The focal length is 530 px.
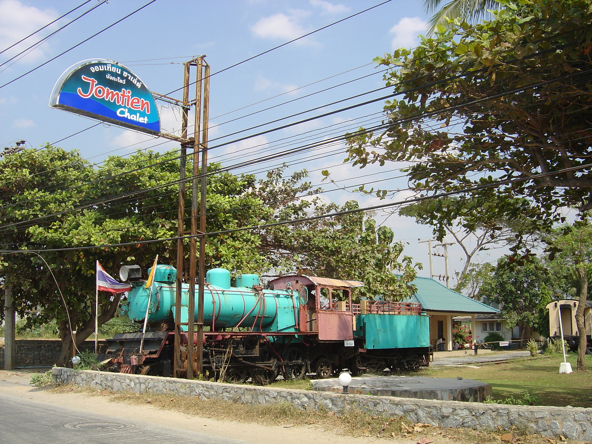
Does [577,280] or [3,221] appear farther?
[577,280]

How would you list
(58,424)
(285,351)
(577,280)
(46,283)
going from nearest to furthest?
(58,424), (285,351), (46,283), (577,280)

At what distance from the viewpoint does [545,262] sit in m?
37.8

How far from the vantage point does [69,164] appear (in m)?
20.2

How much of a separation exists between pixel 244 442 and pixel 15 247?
615 inches

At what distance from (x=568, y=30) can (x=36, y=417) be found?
11059 mm

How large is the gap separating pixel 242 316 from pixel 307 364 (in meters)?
3.04

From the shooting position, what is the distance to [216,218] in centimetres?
1925

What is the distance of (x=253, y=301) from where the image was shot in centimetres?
1650

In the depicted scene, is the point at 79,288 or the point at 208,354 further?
the point at 79,288

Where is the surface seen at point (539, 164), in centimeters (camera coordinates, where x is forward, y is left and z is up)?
(1036, -473, 112)

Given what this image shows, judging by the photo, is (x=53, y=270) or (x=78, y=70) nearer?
(x=78, y=70)

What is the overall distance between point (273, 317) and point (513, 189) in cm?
858

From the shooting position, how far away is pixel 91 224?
17.7m

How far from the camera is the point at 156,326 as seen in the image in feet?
49.5

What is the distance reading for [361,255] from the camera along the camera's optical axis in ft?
75.5

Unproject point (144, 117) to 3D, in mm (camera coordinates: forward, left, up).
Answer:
(13469, 3814, 2628)

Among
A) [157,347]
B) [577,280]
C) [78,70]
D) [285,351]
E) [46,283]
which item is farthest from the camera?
[577,280]

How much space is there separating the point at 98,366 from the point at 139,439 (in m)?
6.70

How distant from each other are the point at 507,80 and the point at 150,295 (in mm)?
9913

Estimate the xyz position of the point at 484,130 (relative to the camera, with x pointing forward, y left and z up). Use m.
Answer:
(10.73, -3.79, 1.85)

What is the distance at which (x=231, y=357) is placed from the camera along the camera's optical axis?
1531 cm

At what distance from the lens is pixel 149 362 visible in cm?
1445
